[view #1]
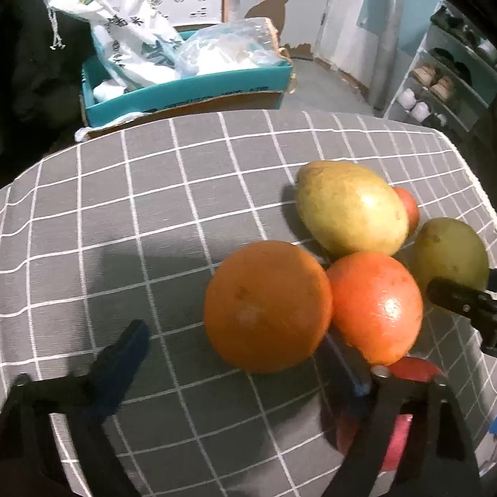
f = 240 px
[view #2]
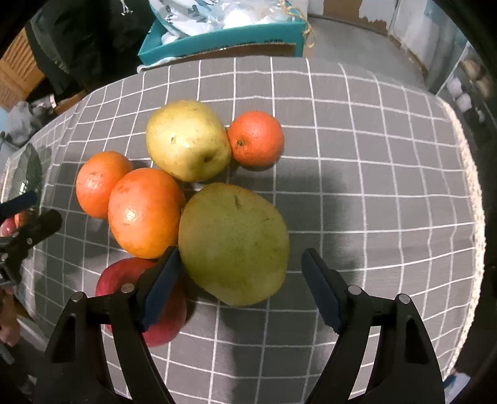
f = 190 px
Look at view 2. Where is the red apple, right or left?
left

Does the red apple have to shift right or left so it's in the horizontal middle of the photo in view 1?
left

